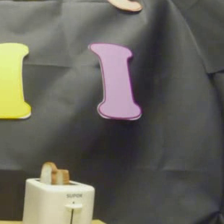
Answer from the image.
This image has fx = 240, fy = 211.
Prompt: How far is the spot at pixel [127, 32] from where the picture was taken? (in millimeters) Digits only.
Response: 916

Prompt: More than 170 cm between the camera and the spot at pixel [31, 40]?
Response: No.

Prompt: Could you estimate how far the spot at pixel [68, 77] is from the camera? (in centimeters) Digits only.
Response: 75.5

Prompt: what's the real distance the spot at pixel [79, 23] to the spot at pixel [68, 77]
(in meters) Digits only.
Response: 0.309

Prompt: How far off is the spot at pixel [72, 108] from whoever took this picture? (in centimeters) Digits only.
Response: 71.1

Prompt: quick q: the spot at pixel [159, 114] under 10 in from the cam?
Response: No.

